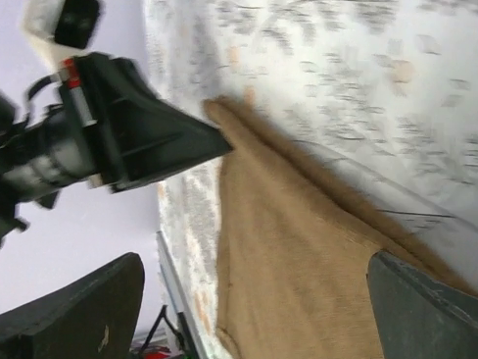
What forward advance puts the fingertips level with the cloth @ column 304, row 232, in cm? 5.0
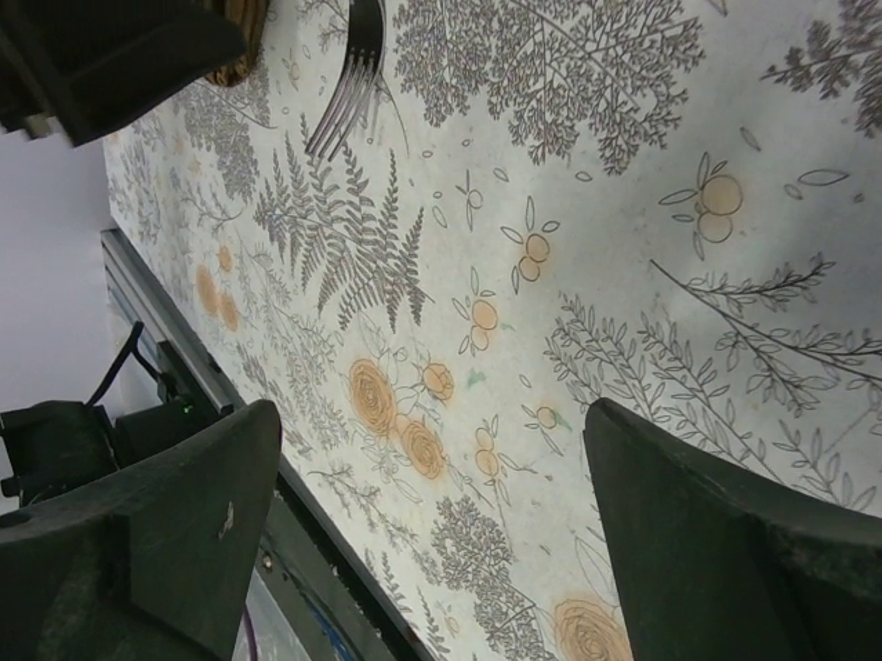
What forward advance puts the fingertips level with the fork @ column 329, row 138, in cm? 16.1
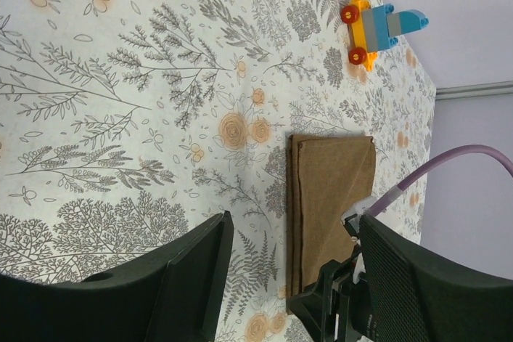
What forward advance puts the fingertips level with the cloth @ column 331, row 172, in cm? 22.9
